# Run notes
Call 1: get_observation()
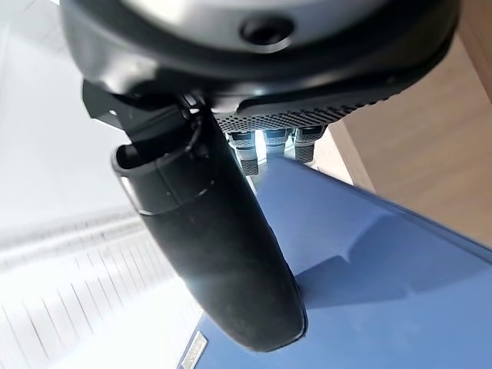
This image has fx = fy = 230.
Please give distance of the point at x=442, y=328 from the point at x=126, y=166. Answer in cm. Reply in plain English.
Somewhere around 13.0 centimeters.
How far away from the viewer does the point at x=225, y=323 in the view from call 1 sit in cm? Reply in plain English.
Estimated at 8.5 centimeters.
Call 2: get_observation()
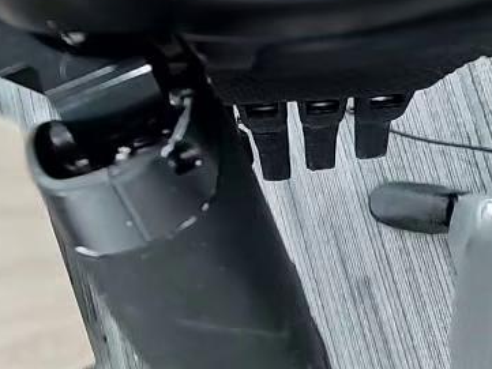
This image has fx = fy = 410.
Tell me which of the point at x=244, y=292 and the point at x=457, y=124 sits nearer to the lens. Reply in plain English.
Looks like the point at x=244, y=292.
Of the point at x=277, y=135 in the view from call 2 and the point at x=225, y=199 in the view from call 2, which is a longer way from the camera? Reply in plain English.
Farther: the point at x=277, y=135 in the view from call 2
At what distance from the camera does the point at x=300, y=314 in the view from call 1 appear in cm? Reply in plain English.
The camera is 9.3 centimeters from the point at x=300, y=314 in the view from call 1.
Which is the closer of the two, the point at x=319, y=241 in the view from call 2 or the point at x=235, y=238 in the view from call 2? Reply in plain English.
It's the point at x=235, y=238 in the view from call 2.
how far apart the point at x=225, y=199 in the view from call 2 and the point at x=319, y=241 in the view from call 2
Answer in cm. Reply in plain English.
54.3 centimeters or so.
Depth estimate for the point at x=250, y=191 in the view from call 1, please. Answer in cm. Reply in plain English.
7.7 centimeters or so.
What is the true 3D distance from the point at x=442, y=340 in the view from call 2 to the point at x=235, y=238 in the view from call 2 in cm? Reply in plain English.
~57.3 centimeters
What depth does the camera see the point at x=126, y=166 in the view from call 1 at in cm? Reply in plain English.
Its depth is about 6.3 centimeters.
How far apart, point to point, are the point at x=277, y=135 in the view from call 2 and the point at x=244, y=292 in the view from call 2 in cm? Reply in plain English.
They're about 6.8 centimeters apart.
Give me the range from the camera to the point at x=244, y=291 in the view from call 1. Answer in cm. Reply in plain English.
Its depth is about 8.0 centimeters.
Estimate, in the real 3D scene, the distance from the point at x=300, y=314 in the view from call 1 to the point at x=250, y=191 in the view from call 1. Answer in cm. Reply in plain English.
Looks like 5.6 centimeters.
